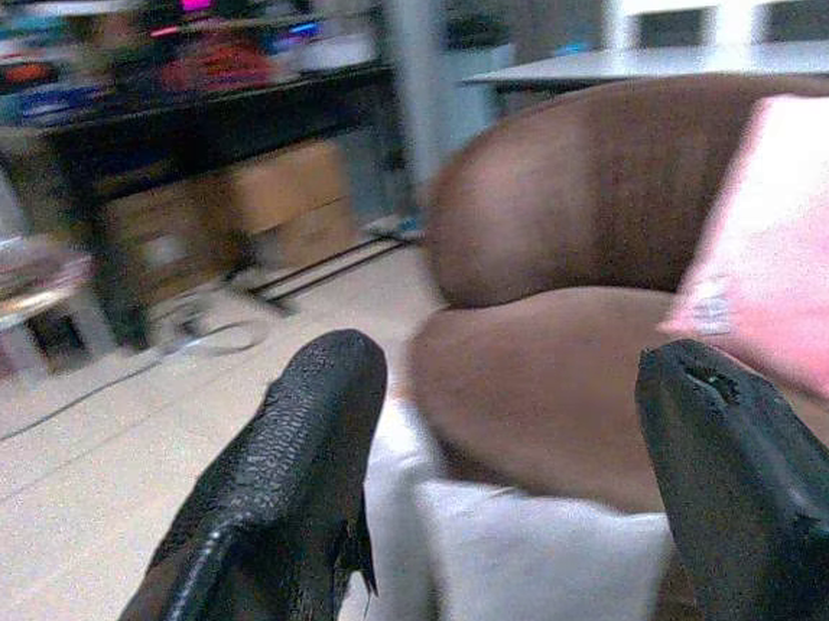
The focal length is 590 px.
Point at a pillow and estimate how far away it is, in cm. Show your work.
Pixel: (550, 581)
Opposite edges: (438, 574), (660, 574)
Apparent span = 660 - 438 = 222 px
Real span: about 25.4 cm
Distance from the camera = focal length * real span / apparent span = 590 * 25.4 / 222 = 67.5 cm
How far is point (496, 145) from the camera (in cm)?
107.7
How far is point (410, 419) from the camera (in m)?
0.874
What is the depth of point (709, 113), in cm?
101.3
